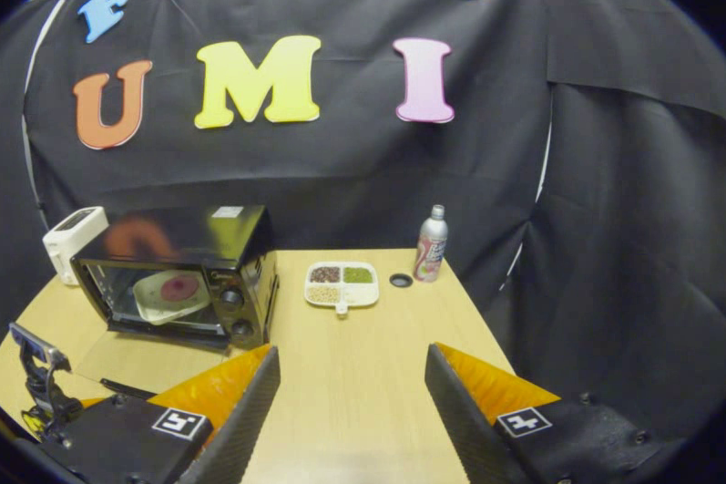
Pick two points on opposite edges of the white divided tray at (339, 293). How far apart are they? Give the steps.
Actual span ≈ 15.2 cm
Edge pixels: (304, 288), (377, 288)
Span in pixels = 377 - 304 = 73 px
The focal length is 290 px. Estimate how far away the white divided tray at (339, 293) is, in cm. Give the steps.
Distance = focal length × actual span / span in pixels = 290 × 15.2 / 73 = 60.4 cm
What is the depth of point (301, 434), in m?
0.299
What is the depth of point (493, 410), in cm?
7.5
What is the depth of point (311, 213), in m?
0.805
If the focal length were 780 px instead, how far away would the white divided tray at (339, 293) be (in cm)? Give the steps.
Distance = focal length × actual span / span in pixels = 780 × 15.2 / 73 = 162.4 cm
